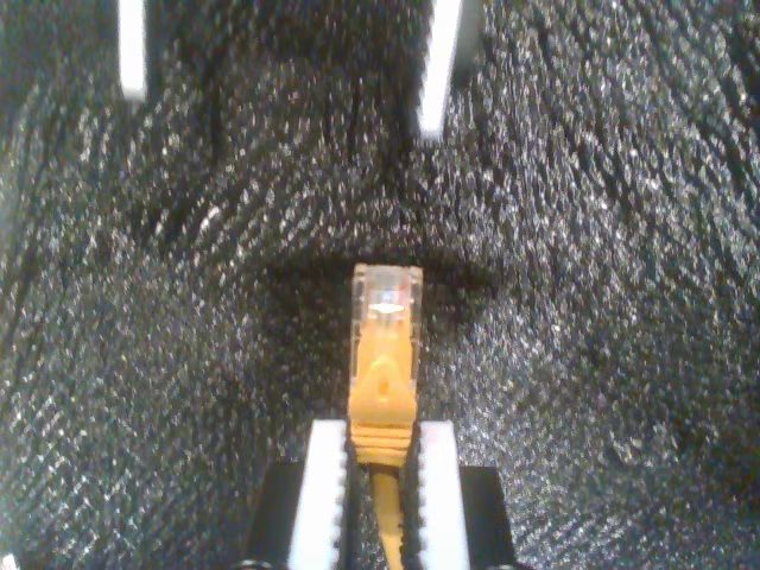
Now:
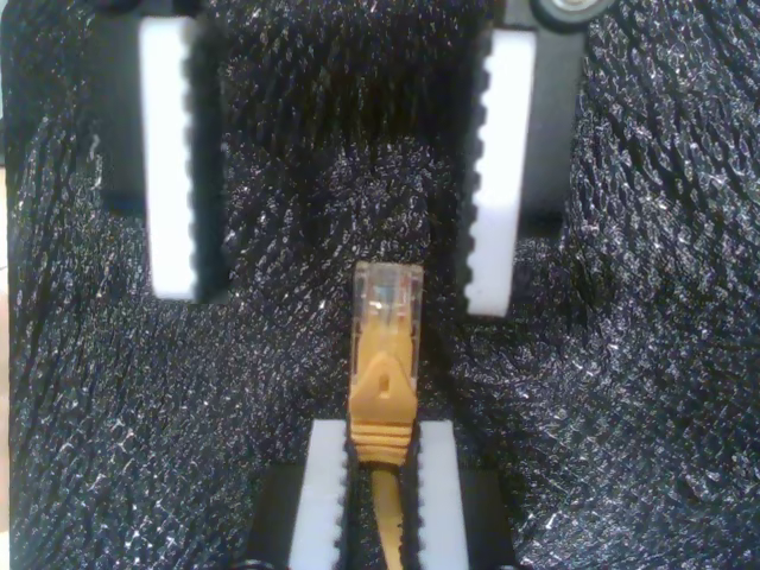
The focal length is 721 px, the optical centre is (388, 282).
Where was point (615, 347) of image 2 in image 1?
[558, 328]
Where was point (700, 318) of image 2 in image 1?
[630, 306]
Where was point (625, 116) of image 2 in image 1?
[576, 125]
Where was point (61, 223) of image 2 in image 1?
[48, 192]
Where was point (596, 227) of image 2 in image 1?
[546, 221]
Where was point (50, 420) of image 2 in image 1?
[33, 379]
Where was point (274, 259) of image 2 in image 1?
[254, 236]
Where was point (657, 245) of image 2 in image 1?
[597, 240]
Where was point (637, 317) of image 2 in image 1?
[577, 303]
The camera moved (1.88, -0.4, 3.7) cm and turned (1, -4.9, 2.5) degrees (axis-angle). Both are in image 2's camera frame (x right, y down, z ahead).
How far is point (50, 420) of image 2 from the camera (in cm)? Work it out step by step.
In image 1: (33, 379)
Lens distortion: small
Without the rotation = (33, 379) rotated by (-1, 4.9, -2.5) degrees = (110, 402)
Shift in x = 110 − 50 = 60 px
Pixels from centre = 110 − 388 = -278 px
Depth = (focal length × move right − pixels from centre × move ahead) / shift = (721 × 1.88 − (-278) × 3.7) / 60 = (1355.48 − (-1028.6)) / 60 = 2384.08 / 60 = 39.7 cm
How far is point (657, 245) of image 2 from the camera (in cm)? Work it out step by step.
In image 1: (597, 240)
Lens distortion: small
Without the rotation = (597, 240) rotated by (-1, 4.9, -2.5) degrees = (664, 241)
Shift in x = 664 − 657 = 7 px, too small to triangulate
Depth ≈ 36.4 cm
